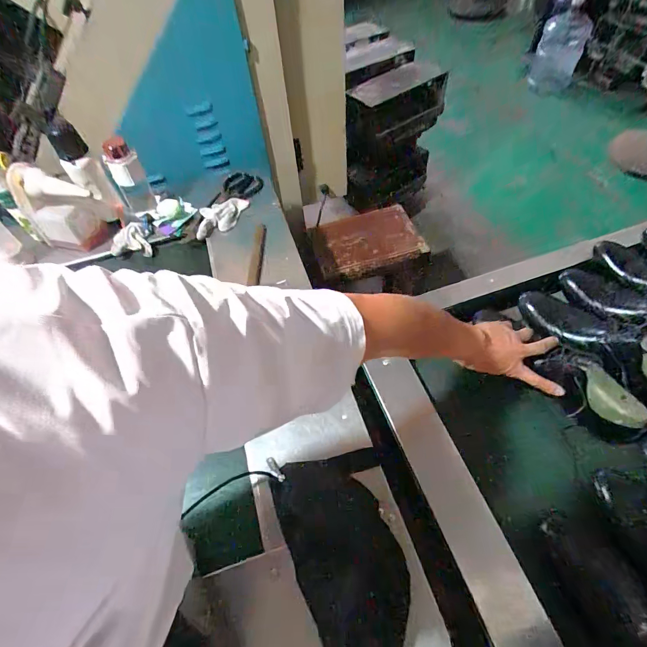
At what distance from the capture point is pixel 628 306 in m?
0.699

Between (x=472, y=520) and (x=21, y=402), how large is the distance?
0.594 meters

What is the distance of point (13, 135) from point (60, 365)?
1266 millimetres

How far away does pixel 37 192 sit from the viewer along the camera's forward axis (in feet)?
2.811

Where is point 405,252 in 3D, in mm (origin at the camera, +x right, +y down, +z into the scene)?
(269, -235, 1231)

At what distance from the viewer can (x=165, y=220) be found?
99.0 cm

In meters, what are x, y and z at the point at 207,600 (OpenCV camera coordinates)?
(-0.165, 0.393, 0.529)

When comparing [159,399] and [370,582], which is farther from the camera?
[370,582]

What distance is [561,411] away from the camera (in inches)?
23.68

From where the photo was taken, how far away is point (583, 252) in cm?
80.7

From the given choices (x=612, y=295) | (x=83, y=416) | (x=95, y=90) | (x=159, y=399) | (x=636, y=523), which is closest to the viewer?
(x=83, y=416)

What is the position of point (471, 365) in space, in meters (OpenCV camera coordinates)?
(0.232, 0.067, 0.586)

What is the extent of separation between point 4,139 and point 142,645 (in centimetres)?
129.8

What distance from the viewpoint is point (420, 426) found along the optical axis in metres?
0.642

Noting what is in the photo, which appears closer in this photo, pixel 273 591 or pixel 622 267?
pixel 273 591

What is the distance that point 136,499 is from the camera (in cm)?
21.7

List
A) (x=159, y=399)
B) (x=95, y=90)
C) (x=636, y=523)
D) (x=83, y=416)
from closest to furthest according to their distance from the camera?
1. (x=83, y=416)
2. (x=159, y=399)
3. (x=636, y=523)
4. (x=95, y=90)

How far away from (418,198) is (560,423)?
4.930ft

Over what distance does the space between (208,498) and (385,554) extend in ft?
0.927

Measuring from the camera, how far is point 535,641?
0.471 metres

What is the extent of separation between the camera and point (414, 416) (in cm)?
65.0

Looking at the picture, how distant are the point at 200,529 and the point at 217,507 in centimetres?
3.6
